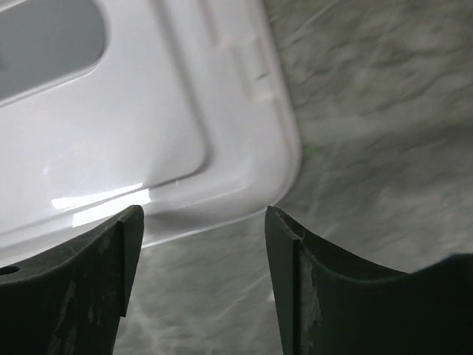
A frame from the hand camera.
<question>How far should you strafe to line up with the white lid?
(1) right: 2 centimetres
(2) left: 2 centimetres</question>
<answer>(2) left: 2 centimetres</answer>
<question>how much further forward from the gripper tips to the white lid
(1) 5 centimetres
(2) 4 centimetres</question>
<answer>(2) 4 centimetres</answer>
